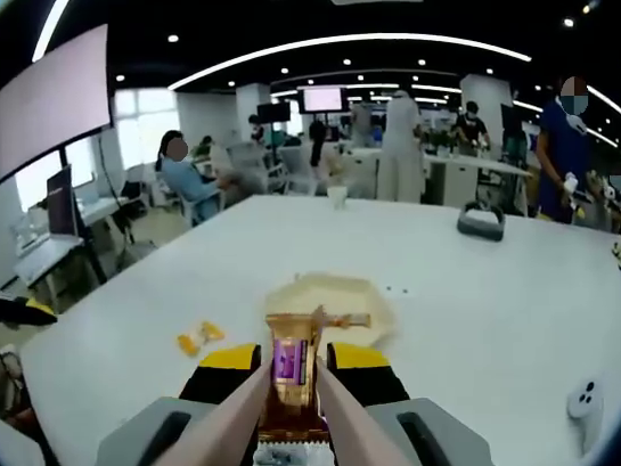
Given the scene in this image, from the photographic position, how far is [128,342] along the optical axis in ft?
1.036

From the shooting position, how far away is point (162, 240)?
2.590 metres

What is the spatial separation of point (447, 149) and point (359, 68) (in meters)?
3.593

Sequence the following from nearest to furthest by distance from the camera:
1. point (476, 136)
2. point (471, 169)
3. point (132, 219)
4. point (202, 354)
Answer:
1. point (202, 354)
2. point (132, 219)
3. point (471, 169)
4. point (476, 136)

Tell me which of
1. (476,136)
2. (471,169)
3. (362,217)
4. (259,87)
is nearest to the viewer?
(362,217)

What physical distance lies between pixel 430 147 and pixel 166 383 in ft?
10.686

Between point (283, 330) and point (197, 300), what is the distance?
39.7 centimetres

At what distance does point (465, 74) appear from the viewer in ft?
12.497

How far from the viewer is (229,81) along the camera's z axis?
200.00 inches

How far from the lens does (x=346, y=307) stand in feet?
1.344

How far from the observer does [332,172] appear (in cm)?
246.3

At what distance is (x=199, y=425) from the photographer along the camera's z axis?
4.1cm

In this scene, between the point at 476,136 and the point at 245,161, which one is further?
the point at 476,136

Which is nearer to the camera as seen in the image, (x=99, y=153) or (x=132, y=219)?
(x=132, y=219)

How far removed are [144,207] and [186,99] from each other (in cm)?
405.5

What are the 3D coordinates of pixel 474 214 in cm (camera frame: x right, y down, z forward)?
(53.1, -5.7, 64.8)

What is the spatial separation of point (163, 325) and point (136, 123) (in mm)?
5211

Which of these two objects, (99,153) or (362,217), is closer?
(362,217)

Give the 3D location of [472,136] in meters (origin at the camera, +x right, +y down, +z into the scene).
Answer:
(2.556, -1.494, 2.935)

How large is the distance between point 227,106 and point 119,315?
6.616 metres

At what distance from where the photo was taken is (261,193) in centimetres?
224.1

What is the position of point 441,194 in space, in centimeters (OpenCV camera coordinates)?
(150.9, -43.9, 246.0)

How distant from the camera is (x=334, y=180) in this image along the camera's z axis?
237.3 centimetres
